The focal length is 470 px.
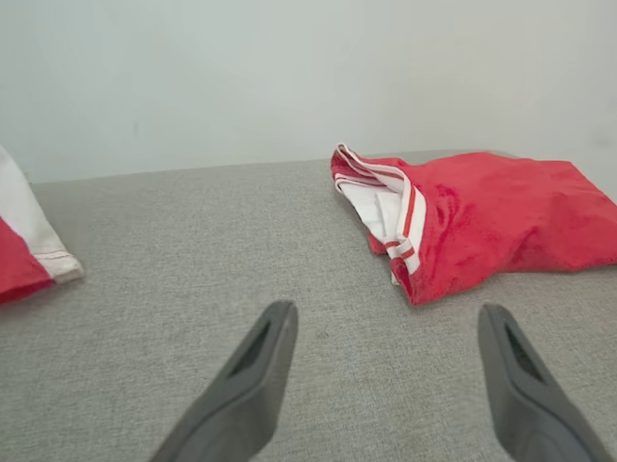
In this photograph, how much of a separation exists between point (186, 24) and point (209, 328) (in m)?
0.468

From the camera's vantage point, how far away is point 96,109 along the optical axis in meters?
0.639

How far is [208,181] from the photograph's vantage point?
0.424 meters

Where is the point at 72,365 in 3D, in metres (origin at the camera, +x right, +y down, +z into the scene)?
(-0.112, 0.065, 0.242)

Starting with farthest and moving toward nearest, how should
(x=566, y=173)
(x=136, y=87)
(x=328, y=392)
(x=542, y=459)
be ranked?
(x=136, y=87) > (x=566, y=173) > (x=328, y=392) > (x=542, y=459)

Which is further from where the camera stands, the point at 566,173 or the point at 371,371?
the point at 566,173

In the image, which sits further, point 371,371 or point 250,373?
point 371,371

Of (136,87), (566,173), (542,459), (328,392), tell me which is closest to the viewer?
(542,459)

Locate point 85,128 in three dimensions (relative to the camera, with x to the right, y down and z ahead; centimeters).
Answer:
(-27.9, -13.0, 65.0)

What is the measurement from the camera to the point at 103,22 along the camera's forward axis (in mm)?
592

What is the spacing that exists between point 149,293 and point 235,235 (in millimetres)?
70

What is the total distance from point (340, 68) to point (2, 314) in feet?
1.622

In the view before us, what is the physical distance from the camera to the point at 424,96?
0.669 m

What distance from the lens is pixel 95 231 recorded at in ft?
1.144

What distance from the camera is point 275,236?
32.5 cm

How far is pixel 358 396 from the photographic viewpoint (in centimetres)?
21.1

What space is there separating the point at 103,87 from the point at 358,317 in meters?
0.520

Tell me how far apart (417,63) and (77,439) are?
59.7 centimetres

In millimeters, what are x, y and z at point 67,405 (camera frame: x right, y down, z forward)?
(-107, 78, 225)

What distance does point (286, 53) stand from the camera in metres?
0.624

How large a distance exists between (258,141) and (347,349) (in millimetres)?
491

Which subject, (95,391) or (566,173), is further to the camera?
(566,173)

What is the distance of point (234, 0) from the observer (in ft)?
1.940
